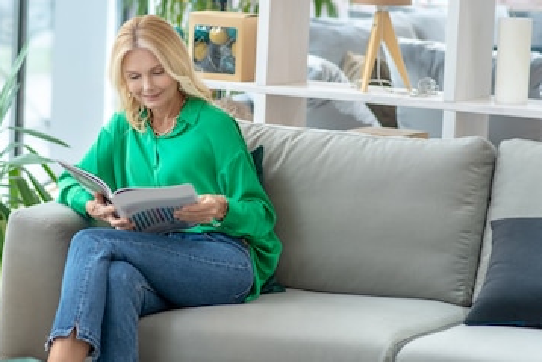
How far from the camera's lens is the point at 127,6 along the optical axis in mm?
10843

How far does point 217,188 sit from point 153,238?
30cm

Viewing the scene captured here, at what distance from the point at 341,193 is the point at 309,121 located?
2663 millimetres

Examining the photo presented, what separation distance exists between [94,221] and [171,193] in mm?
577

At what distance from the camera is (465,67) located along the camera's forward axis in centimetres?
687

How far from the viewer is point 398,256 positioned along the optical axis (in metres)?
5.94

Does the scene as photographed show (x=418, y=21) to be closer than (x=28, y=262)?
No

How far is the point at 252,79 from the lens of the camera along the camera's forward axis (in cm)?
730

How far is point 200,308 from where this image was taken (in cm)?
569

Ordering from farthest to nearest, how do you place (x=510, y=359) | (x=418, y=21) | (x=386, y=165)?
(x=418, y=21) → (x=386, y=165) → (x=510, y=359)

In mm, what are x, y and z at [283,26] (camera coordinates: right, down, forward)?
(41, -487, 7187)

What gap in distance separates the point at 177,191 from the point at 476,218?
2.91 ft

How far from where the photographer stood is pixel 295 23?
7.28 meters

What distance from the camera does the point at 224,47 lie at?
728 centimetres

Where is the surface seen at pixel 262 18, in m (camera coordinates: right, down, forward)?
(-0.03, -0.50, 7.08)

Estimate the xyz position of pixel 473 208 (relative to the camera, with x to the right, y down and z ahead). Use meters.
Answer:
(0.52, 0.07, 5.93)

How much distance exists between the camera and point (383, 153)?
6091 millimetres

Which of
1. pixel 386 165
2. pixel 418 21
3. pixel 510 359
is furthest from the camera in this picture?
pixel 418 21

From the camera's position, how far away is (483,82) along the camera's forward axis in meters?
7.04

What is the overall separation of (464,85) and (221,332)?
1.73 meters

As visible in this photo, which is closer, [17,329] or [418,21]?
[17,329]

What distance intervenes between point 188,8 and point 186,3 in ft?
0.07

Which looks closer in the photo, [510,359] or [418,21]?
[510,359]
